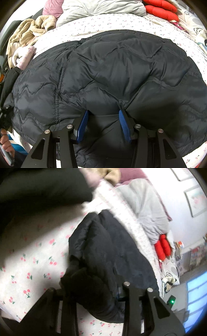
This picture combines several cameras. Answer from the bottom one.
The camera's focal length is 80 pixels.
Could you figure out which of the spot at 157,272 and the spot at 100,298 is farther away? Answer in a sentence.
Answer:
Between the spot at 157,272 and the spot at 100,298, the one lying at greater depth is the spot at 157,272.
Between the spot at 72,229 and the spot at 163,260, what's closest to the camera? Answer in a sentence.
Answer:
In this photo, of the spot at 72,229 and the spot at 163,260, the one closer to the camera is the spot at 72,229.
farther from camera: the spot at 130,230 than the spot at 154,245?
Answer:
no
